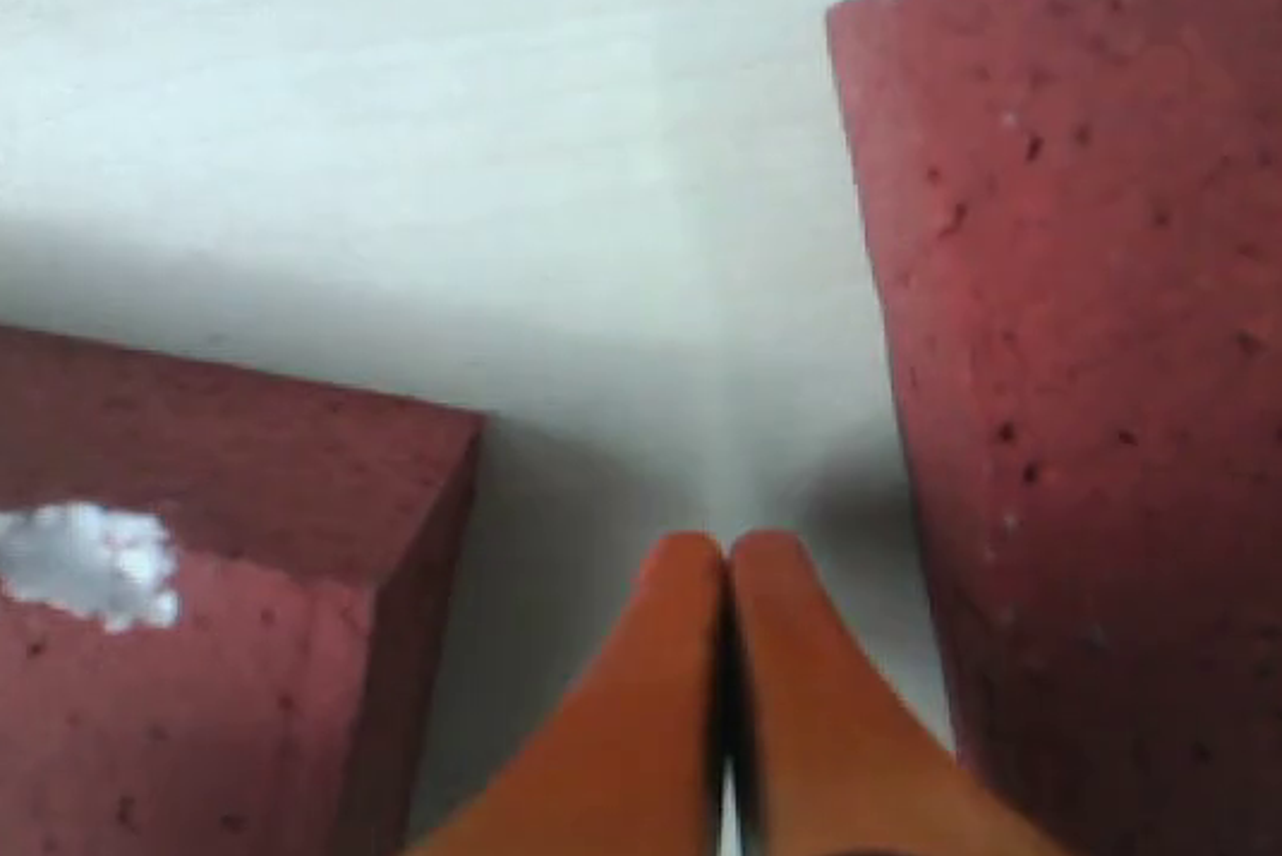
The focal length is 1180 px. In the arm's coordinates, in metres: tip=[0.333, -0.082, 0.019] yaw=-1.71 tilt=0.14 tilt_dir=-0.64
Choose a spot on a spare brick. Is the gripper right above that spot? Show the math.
Spare brick: pixel (192, 586)
Where the gripper would land: (710, 516)
Error right in the image ≈ -0.045 m
Error up in the image ≈ 0.015 m (measured in the arm's xy plane; from this camera angle, the point appears below the landing spot)
Image right, in the arm's axes = (cos(yaw), sin(yaw)) = (cos(-1.71), sin(-1.71)) = (-0.139, -0.990)
Image up, in the arm's axes = (-sin(yaw), cos(yaw)) = (0.990, -0.139)
Move = error right × image right + error up × image up = -0.045 × (-0.139, -0.990) + 0.015 × (0.990, -0.139) = (0.021, 0.042) m
New position = tip + move = (0.333, -0.082) + (0.021, 0.042) = (0.354, -0.040) m
Length of the move = √(0.021² + 0.042²) = 0.047 m
Lined up (within 0.02 m)? 0.047 ≥ 0.02, so no
